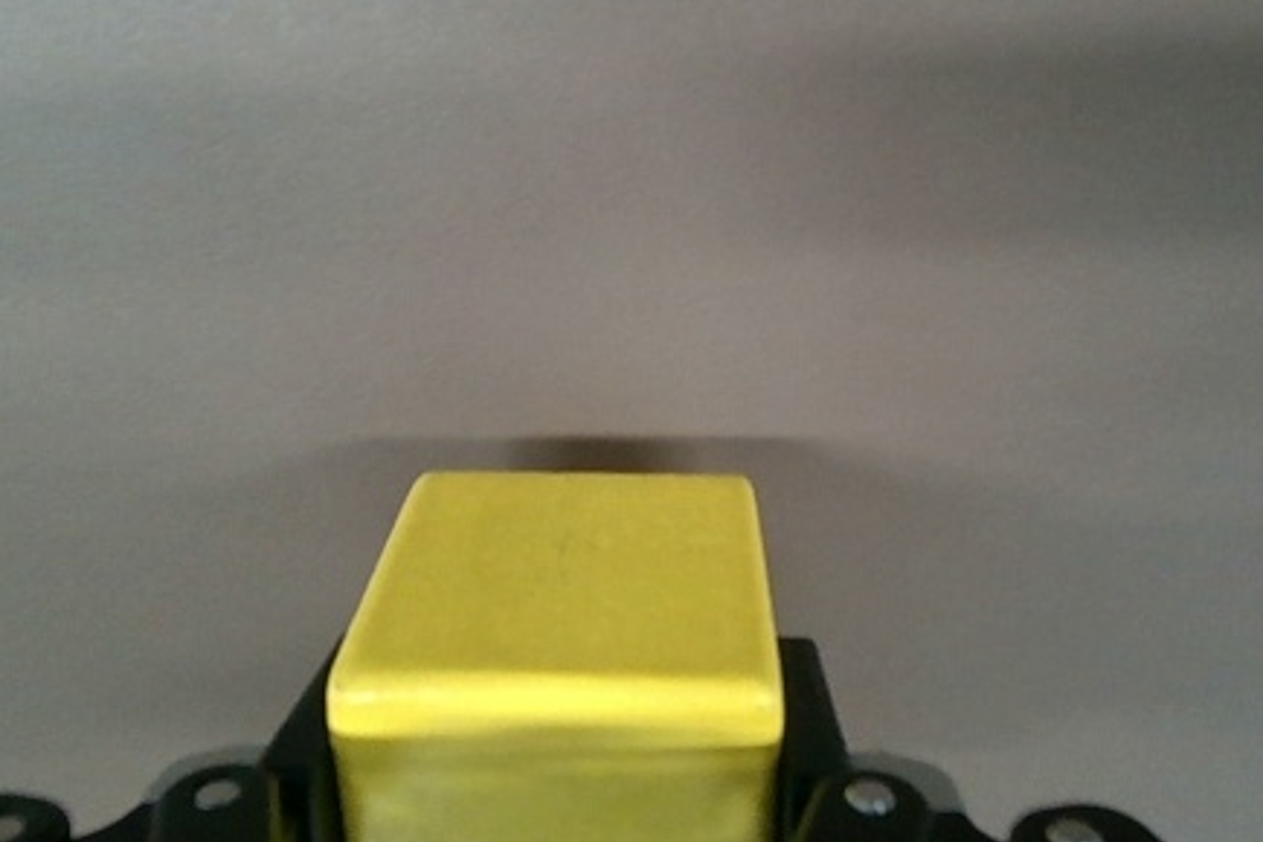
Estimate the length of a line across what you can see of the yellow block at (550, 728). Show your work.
Actual span ≈ 4.8 cm
Edge pixels: (332, 728), (779, 728)
Span in pixels = 779 - 332 = 447 px
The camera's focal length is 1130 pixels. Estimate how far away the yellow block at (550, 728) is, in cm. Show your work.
Distance from the camera = focal length · actual span / span in pixels = 1130 · 4.8 / 447 = 12.1 cm
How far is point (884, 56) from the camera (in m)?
0.17
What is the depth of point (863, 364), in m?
0.18
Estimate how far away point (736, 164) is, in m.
0.17
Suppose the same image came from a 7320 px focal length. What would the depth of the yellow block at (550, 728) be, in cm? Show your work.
Distance from the camera = focal length · actual span / span in pixels = 7320 · 4.8 / 447 = 78.6 cm
